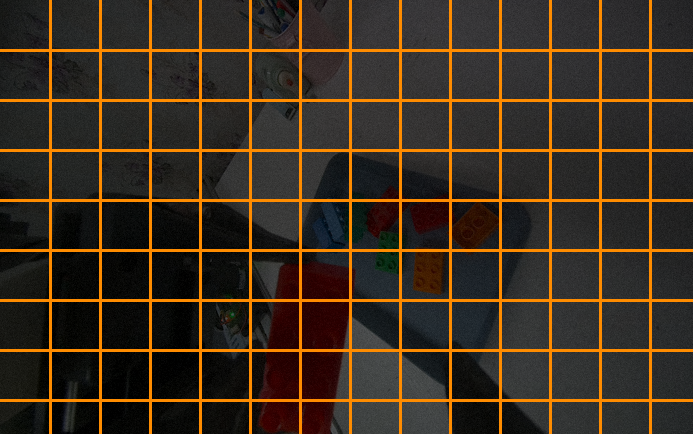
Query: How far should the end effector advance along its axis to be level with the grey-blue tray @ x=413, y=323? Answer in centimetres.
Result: 15.2 cm
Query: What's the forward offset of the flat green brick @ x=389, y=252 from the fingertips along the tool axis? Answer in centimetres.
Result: 20.1 cm
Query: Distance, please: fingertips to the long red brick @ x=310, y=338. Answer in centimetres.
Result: 2.1 cm
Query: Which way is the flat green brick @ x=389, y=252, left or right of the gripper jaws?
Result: right
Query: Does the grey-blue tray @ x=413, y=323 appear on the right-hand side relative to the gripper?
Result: yep
